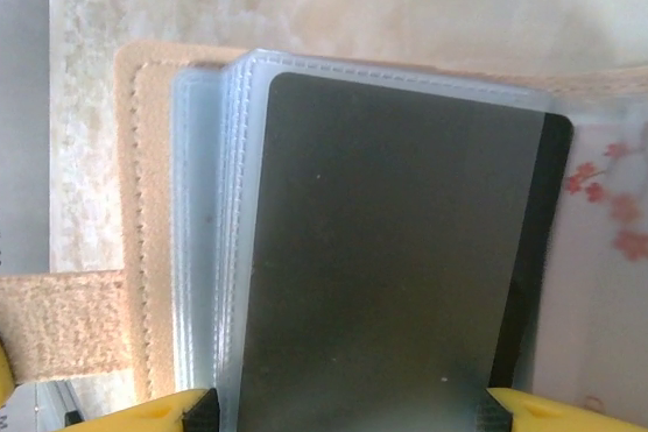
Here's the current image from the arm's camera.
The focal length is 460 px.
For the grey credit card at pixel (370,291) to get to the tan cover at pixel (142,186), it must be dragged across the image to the left.
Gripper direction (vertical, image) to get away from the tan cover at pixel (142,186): down.
